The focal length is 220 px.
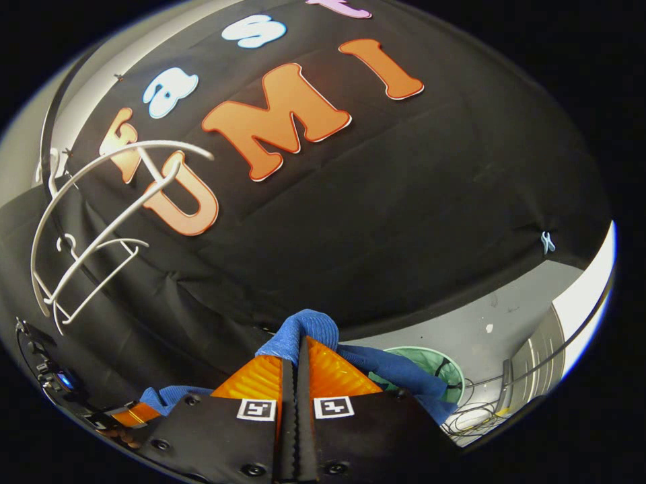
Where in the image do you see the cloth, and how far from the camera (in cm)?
(299, 326), 13.8 cm

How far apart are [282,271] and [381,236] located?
1.348 ft

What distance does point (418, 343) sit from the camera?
102.7 centimetres

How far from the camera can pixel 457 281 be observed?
35.49 inches

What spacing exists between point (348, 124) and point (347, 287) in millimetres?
695

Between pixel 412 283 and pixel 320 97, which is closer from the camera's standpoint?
pixel 320 97

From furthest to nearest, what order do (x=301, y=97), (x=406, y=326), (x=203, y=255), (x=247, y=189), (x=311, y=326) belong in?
1. (x=406, y=326)
2. (x=203, y=255)
3. (x=247, y=189)
4. (x=301, y=97)
5. (x=311, y=326)

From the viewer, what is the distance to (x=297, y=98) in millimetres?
492

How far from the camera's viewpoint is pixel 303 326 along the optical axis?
0.142m

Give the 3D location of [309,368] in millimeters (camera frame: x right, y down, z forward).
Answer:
(-4, 76, 95)

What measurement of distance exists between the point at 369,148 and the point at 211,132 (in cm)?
49.1

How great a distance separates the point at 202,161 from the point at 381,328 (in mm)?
1205

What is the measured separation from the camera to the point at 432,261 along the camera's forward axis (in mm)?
831

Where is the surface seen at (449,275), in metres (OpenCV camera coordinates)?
(0.602, 0.168, 0.876)

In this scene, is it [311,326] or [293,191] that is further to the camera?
[293,191]

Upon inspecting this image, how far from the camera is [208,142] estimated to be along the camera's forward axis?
54.5cm

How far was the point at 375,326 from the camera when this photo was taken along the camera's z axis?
1.054 meters

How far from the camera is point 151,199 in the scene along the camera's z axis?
24.24 inches
